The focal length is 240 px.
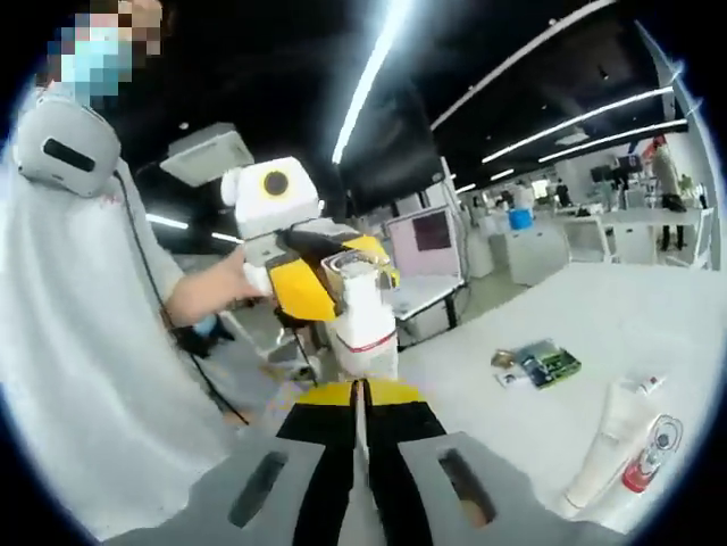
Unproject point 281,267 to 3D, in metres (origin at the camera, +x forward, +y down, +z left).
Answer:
(0.148, -0.004, 0.050)

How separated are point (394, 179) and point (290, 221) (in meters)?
0.56

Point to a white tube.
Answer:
[600,449]

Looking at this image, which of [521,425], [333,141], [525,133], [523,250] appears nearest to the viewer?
[521,425]

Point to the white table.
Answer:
(636, 330)

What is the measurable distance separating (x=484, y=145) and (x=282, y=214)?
220.53 inches

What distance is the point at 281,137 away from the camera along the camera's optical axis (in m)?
2.66

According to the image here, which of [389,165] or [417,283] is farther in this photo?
[417,283]

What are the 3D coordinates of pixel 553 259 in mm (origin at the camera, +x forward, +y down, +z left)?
(2031, -157, -2151)

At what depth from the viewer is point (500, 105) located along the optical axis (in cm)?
275.0

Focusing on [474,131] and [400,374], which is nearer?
[400,374]

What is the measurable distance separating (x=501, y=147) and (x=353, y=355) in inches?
236.85

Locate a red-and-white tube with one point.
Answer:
(648, 455)

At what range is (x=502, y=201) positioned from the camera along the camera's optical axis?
4857 mm

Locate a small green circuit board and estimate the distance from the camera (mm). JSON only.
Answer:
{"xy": [546, 364], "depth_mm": 360}

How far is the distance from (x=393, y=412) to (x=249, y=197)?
0.19 metres

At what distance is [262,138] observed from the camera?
2571 mm

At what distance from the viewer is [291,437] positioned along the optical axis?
0.06 m

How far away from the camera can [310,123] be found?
2.54 meters

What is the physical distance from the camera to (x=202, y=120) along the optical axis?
1811 millimetres

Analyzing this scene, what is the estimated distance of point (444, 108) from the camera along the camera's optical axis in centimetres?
284.2

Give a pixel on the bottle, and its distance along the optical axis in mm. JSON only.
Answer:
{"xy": [364, 313], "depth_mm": 116}
